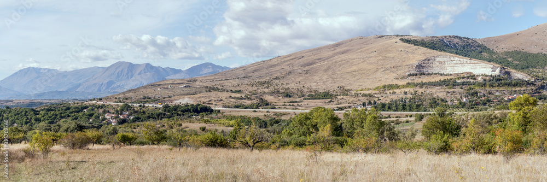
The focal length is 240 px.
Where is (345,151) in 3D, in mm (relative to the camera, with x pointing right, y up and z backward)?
(5943, -4933, -19750)

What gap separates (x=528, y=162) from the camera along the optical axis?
10.2 meters

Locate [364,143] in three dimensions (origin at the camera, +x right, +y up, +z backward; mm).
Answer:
(6422, -3703, -16984)

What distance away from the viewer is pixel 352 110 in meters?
46.5

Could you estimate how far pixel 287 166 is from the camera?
9242 mm

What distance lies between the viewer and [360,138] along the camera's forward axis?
20.8m

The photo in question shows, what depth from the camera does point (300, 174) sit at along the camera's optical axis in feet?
26.6

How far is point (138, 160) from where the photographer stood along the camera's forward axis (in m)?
11.9

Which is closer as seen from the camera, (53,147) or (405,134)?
(53,147)

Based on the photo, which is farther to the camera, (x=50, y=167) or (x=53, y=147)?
(x=53, y=147)

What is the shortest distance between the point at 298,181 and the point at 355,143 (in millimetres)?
12068

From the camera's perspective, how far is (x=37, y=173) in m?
9.80

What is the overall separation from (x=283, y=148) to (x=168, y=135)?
1794 cm

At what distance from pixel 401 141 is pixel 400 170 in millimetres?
13057

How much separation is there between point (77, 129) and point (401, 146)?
53211mm

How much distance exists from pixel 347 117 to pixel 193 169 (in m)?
42.4

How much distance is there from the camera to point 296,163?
33.8ft

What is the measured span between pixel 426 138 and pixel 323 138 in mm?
24232

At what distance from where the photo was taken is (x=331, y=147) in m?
22.8

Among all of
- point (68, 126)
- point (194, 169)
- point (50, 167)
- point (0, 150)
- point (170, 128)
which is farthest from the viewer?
point (170, 128)

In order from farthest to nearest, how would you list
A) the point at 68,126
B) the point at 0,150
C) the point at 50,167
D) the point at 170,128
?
the point at 170,128 > the point at 68,126 > the point at 0,150 > the point at 50,167

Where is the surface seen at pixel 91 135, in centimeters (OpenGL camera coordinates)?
(-1954, -476, -2588)

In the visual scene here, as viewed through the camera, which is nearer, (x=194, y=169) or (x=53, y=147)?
(x=194, y=169)
